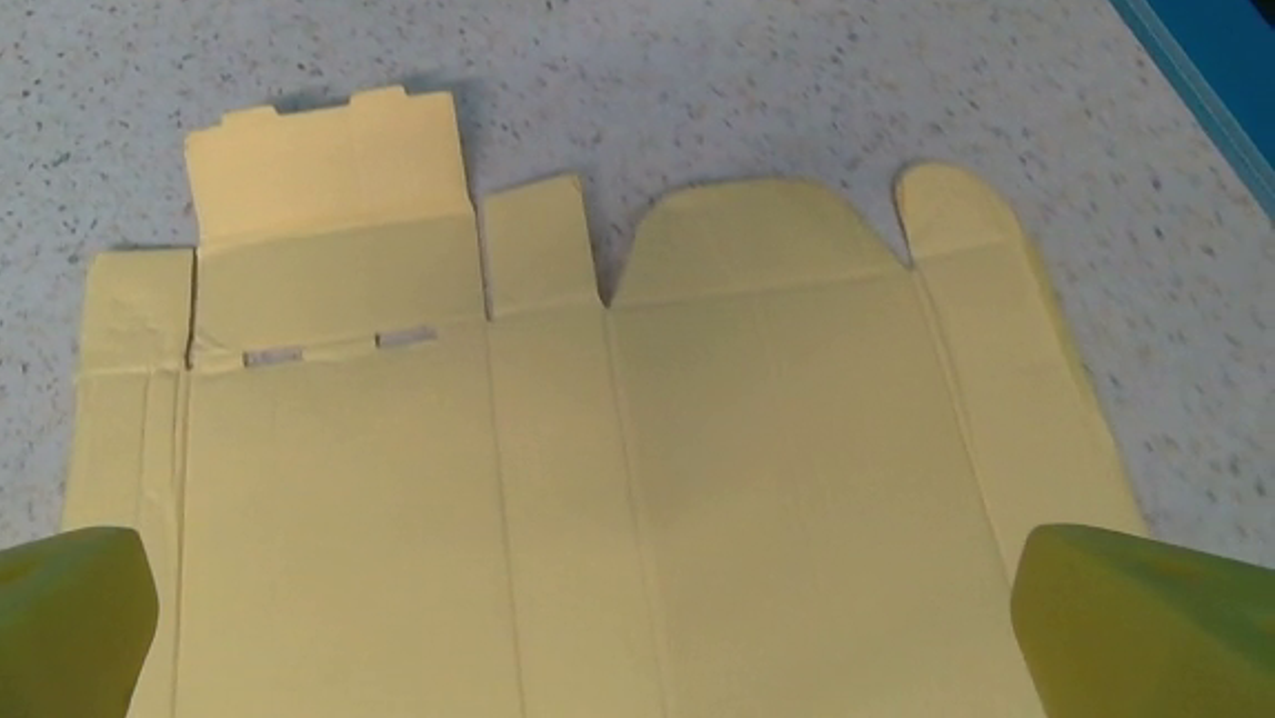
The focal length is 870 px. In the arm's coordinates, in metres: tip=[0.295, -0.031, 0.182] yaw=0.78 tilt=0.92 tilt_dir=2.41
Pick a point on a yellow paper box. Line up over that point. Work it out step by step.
Yellow paper box: pixel (587, 530)
Where the gripper would land: (620, 632)
Offset right in the picture ≈ -0.009 m
Offset up in the picture ≈ 0.029 m
Picture right, in the arm's axes = (cos(yaw), sin(yaw)) = (cos(0.78), sin(0.78)) = (0.711, 0.703)
Picture up, in the arm's axes = (-sin(yaw), cos(yaw)) = (-0.703, 0.711)
Move = offset right × picture right + offset up × picture up = -0.009 × (0.711, 0.703) + 0.029 × (-0.703, 0.711) = (-0.027, 0.014) m
Target = tip + move = (0.295, -0.031) + (-0.027, 0.014) = (0.268, -0.017) m
Distance to move = √((-0.027)² + 0.014²) = 0.030 m
Already lined up (within 0.02 m)? 0.030 ≥ 0.02, so no
